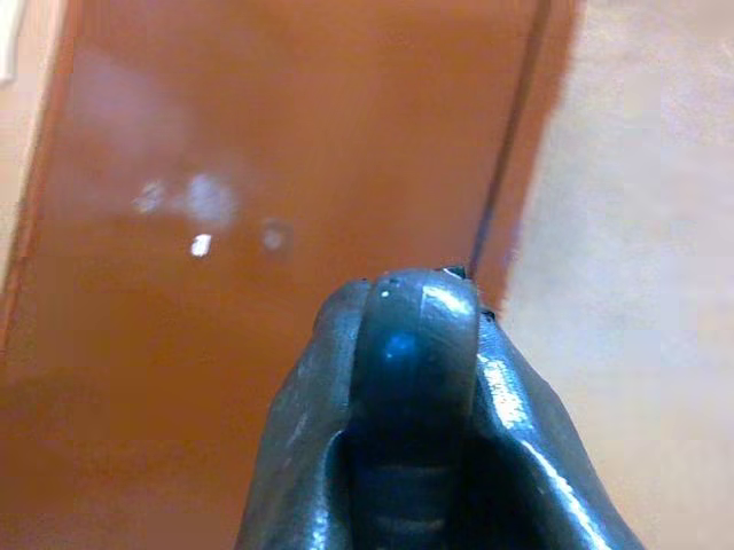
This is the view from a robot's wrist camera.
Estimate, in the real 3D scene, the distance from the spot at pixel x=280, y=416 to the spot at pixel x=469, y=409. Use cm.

3

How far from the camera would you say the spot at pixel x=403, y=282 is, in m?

0.06

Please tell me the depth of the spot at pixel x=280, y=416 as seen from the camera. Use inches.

3

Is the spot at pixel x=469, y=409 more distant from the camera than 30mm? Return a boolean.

true

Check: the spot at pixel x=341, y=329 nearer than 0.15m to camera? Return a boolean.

true

